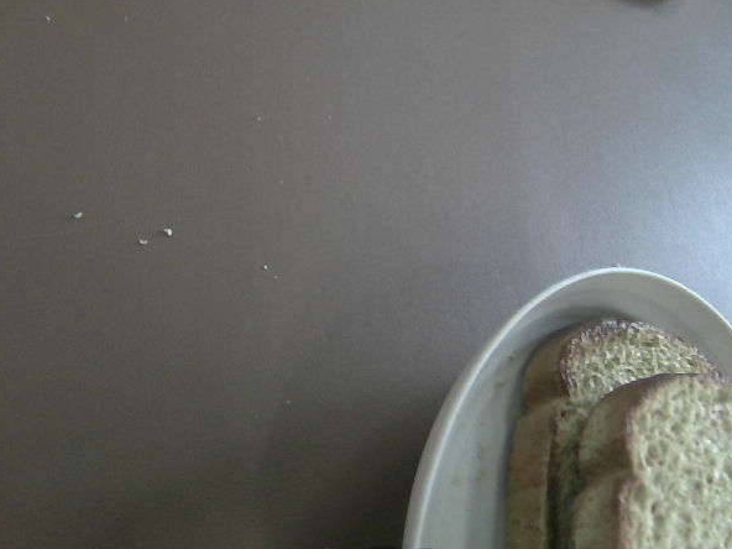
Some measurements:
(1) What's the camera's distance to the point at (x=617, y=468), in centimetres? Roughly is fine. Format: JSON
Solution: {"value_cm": 15}
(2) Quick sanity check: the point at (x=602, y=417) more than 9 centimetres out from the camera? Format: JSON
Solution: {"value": true}
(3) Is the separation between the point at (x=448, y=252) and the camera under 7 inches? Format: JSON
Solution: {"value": false}
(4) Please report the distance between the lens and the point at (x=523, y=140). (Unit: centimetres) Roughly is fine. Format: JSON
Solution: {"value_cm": 28}
